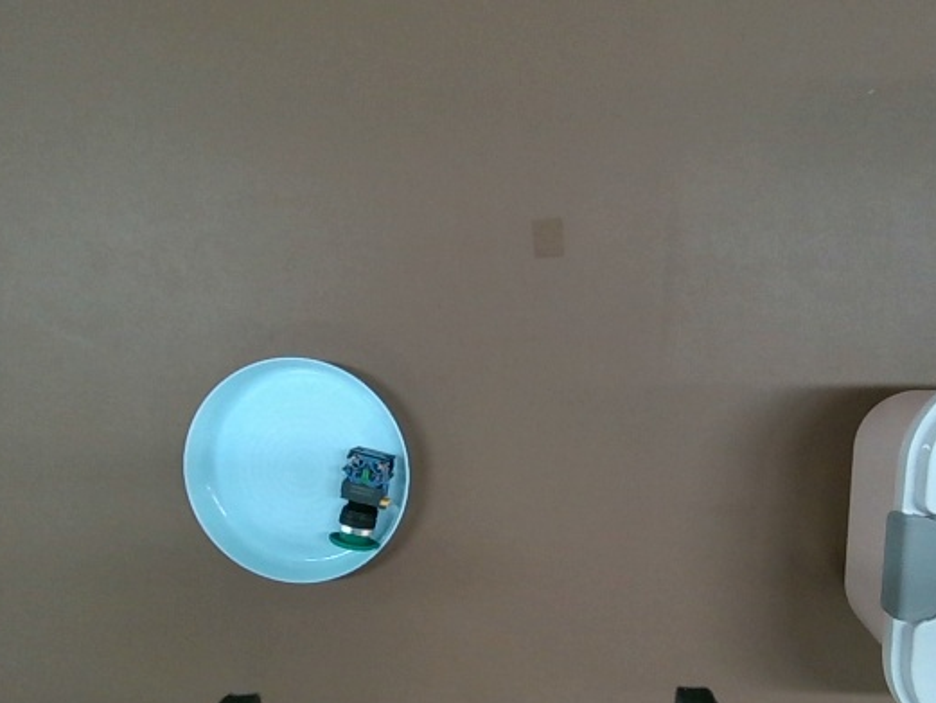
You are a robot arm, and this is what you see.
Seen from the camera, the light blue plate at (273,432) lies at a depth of 56.9 cm.
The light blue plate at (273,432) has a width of 18.1 cm.
